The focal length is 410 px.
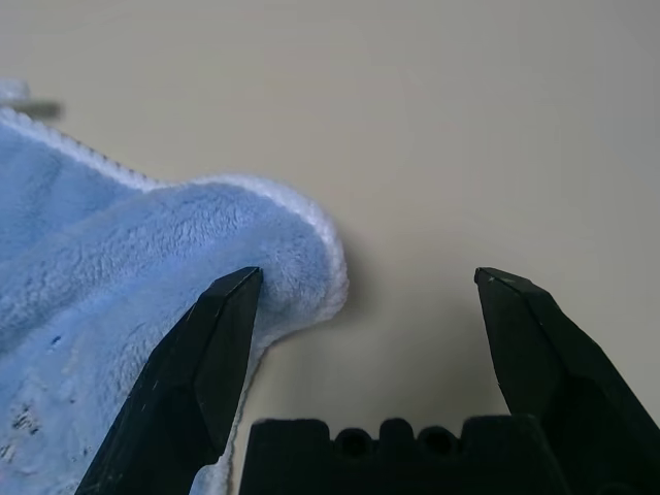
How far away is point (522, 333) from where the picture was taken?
0.313 ft

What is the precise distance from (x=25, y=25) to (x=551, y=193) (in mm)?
239

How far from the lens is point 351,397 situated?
5.59 inches

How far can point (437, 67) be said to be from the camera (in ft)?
0.651

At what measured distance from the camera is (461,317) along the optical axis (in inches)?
6.26

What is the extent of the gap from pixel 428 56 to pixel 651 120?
0.124m

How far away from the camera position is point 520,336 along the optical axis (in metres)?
0.097

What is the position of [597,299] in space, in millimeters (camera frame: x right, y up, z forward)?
(116, -22, 170)

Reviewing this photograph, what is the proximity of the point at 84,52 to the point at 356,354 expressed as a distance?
6.55 inches

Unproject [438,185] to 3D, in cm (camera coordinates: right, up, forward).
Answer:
(5.0, 2.7, 17.6)

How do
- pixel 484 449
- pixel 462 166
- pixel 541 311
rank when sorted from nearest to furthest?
pixel 484 449 < pixel 541 311 < pixel 462 166

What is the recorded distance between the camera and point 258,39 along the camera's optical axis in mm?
186

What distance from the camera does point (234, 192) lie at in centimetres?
13.9

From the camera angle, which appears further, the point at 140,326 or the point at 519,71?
the point at 519,71

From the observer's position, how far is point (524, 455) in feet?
0.204

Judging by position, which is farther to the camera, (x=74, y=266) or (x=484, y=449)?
(x=74, y=266)

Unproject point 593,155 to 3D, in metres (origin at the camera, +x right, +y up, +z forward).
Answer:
(0.132, 0.046, 0.197)

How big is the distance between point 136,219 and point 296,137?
0.072m

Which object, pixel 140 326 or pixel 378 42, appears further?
pixel 378 42

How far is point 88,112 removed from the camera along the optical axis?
0.524ft

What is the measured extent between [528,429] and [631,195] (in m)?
0.178

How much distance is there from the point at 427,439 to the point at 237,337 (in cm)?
5.5

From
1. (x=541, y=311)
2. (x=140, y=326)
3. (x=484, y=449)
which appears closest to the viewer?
(x=484, y=449)
